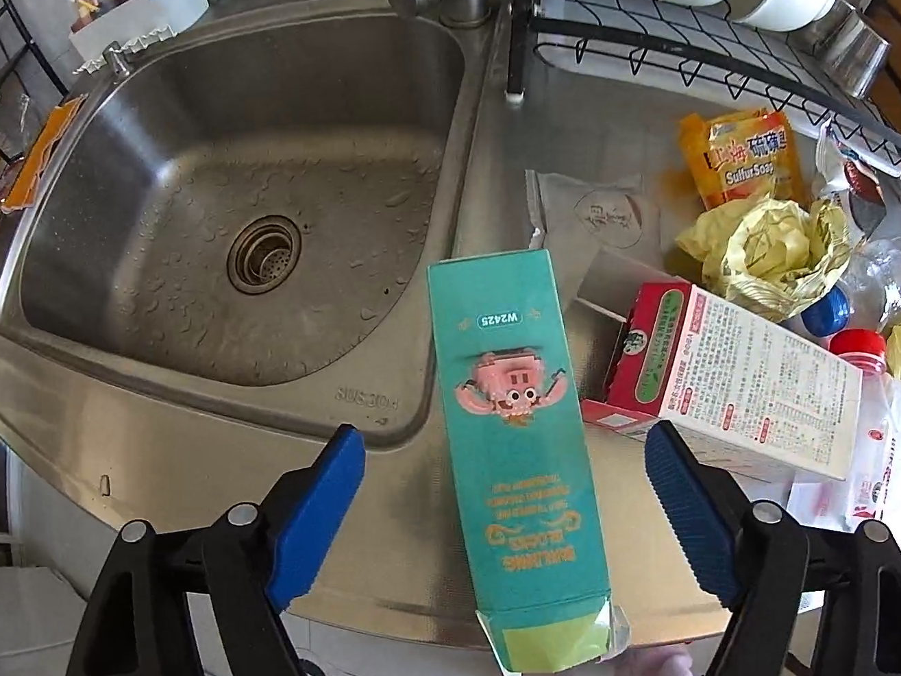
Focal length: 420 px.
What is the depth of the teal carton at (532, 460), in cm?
11.9
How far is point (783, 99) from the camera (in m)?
0.242
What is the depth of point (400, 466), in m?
0.187
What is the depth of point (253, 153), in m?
0.496
